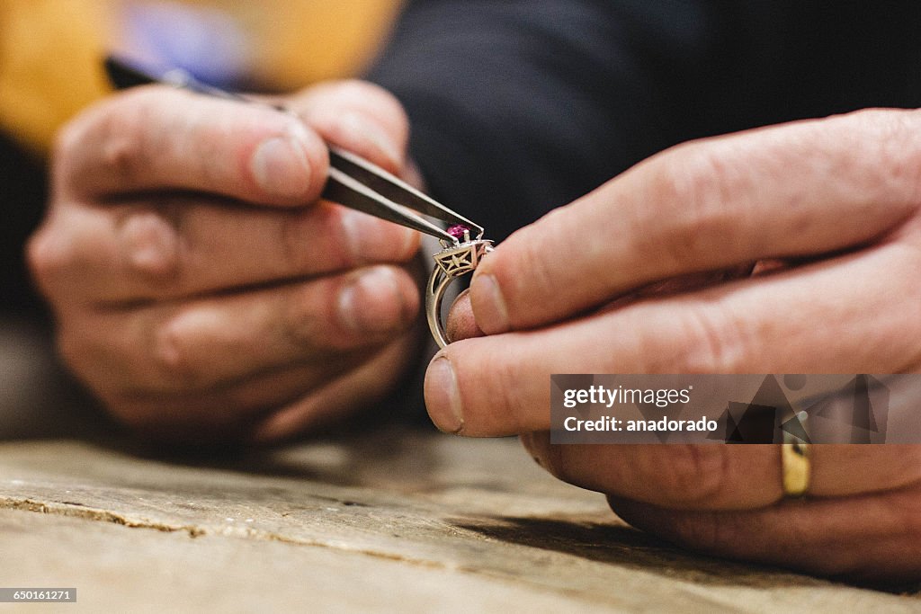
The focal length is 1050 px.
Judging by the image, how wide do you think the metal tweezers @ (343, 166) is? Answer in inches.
roughly 0.4 in
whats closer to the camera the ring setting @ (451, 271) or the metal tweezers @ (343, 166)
the ring setting
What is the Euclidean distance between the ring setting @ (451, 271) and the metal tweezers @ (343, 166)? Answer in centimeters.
roughly 5.1 cm
